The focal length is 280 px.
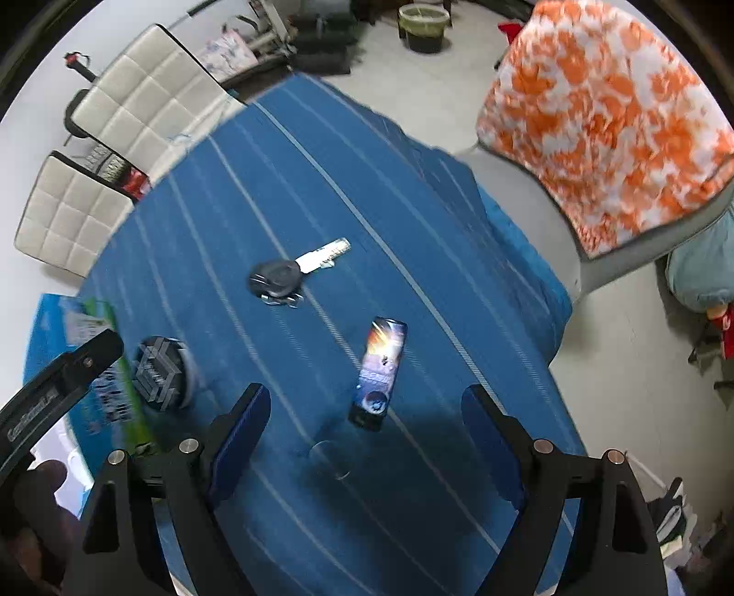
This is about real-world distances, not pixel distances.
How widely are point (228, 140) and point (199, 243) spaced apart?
0.125 metres

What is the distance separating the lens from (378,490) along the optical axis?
194 mm

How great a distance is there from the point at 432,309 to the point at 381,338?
0.042 m

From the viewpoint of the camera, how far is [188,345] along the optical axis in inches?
9.15

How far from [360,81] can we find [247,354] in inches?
56.35

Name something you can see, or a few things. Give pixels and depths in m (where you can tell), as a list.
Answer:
- slim rectangular pack (380, 372): 0.193 m
- blue cloth (285, 184): 0.229 m
- orange-and-white patterned cloth (610, 115)

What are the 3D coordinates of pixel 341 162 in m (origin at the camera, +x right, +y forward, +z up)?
(-0.020, 0.222, 0.130)

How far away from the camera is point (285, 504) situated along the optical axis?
0.204 metres

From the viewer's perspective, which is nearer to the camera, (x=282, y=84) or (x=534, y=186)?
(x=282, y=84)

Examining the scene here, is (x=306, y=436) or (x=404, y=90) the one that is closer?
(x=306, y=436)

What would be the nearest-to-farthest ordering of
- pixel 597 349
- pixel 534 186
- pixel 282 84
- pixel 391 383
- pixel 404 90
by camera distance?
pixel 391 383, pixel 282 84, pixel 534 186, pixel 597 349, pixel 404 90

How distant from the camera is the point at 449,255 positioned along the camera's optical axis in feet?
0.660

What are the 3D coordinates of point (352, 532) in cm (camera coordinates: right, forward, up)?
(-1.0, 19.3, -19.4)

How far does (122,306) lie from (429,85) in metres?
1.427

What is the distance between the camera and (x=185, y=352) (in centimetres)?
22.6

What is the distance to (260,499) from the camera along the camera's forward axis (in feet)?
0.682

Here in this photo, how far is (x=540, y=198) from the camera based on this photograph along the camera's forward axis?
464 millimetres

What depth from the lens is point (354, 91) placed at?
1.047m
